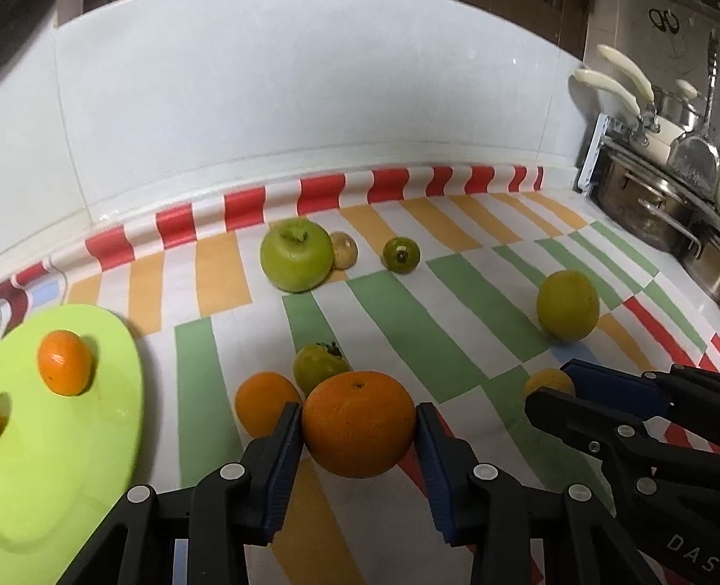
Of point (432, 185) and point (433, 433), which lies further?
point (432, 185)

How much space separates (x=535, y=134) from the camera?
0.402 meters

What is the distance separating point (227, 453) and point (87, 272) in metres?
0.243

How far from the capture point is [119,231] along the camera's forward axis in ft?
0.742

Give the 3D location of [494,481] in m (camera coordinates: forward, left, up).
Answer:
(0.068, -0.035, -0.047)

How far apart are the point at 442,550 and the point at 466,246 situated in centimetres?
24.7

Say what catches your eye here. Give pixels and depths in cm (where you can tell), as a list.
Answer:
- dark green fruit [400,255]: 23.7 cm
- big orange [360,424]: 9.7 cm
- small brown fruit [344,249]: 23.5 cm
- rack [592,155]: 42.9 cm
- green apple [297,254]: 19.9 cm
- lime-green plate [44,472]

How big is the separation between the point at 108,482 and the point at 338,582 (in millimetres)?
113

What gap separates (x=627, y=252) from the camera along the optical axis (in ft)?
1.019

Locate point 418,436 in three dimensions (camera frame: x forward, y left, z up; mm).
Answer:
(105, -21, -50)

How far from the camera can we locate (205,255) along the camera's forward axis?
25.9cm

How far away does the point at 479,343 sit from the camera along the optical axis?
19.8 cm

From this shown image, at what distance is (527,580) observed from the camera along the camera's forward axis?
0.117 feet

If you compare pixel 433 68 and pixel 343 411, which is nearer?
pixel 343 411

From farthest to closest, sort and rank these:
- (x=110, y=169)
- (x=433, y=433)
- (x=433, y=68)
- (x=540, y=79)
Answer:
1. (x=540, y=79)
2. (x=433, y=68)
3. (x=110, y=169)
4. (x=433, y=433)

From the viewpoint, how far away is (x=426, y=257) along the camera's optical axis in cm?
26.8

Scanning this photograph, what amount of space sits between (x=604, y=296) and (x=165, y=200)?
423 millimetres

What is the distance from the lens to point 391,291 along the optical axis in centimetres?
23.2
